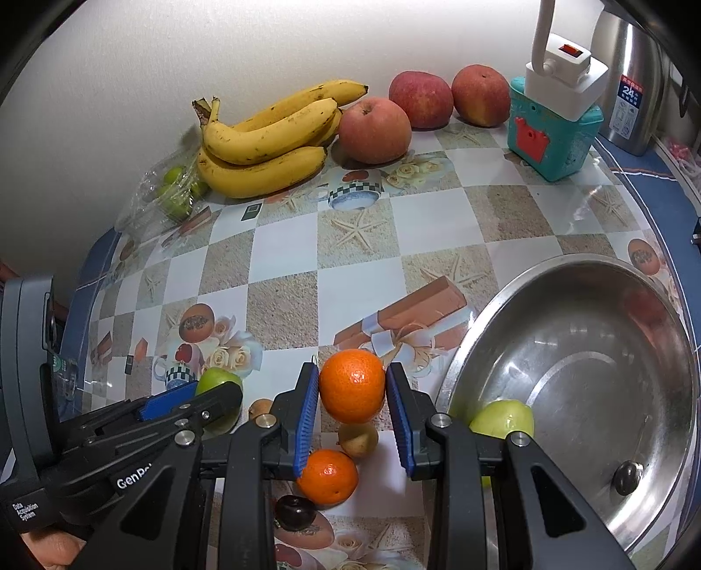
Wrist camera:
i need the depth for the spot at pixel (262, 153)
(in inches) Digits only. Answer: 9.1
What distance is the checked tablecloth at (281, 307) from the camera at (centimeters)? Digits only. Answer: 20.9
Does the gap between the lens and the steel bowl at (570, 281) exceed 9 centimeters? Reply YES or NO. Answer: YES
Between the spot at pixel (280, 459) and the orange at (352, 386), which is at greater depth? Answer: orange at (352, 386)
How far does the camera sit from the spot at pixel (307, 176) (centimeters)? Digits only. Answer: 25.5
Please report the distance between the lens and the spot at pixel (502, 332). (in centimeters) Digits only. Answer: 14.0
